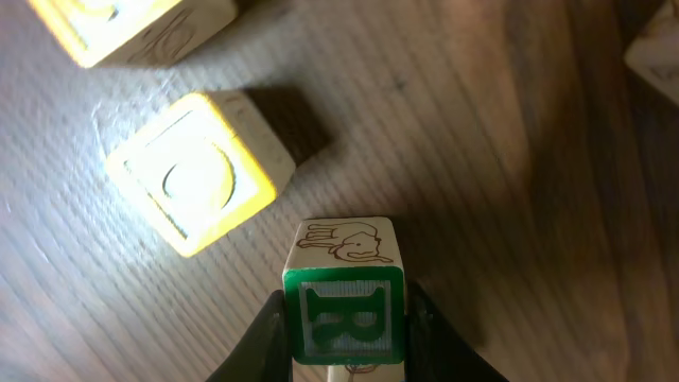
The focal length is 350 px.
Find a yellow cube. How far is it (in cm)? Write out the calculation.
Position in the image: (202, 169)
Opposite edges: (161, 113), (243, 220)
Apparent size = √((243 − 161)² + (220 − 113)²) = 135 px
Real size ≈ 2.9 cm
Distance from the camera = focal length × real size / apparent size = 350 × 2.9 / 135 = 7.5 cm
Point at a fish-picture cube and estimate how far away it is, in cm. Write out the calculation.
Position in the image: (343, 272)
Opposite edges: (284, 291), (403, 291)
Apparent size = 403 − 284 = 119 px
Real size ≈ 2.9 cm
Distance from the camera = focal length × real size / apparent size = 350 × 2.9 / 119 = 8.5 cm
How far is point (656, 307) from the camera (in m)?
0.119
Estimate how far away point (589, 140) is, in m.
0.102
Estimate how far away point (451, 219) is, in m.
0.111
